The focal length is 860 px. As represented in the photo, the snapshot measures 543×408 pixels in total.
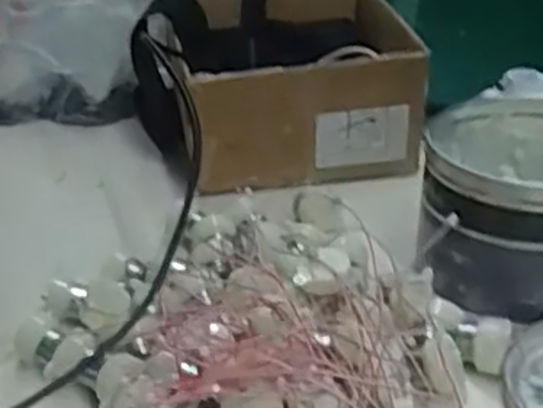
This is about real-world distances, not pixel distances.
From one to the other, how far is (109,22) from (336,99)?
8.85 inches

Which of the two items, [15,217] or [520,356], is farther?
[15,217]

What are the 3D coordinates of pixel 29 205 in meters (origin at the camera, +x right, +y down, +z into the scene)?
(-0.199, 0.001, 0.692)

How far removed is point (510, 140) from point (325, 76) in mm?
138

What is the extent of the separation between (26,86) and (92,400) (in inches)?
16.63

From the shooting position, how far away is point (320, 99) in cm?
66.4

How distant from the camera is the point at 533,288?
1.761 ft

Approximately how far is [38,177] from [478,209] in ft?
1.230

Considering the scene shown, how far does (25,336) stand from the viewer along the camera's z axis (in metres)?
0.502

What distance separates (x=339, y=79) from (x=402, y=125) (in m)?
0.070

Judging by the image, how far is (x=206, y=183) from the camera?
2.259 feet

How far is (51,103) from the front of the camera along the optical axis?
0.806m

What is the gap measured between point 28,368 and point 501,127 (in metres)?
0.355

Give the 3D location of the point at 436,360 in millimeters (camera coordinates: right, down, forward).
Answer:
(92, 89, 494)

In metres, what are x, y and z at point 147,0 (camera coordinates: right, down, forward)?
(-0.105, -0.171, 0.732)

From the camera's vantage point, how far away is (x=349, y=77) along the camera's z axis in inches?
25.85

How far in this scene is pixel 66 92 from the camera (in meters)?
0.810

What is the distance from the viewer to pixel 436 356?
1.619 feet

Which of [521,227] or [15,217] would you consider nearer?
[521,227]

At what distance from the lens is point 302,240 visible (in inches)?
22.78
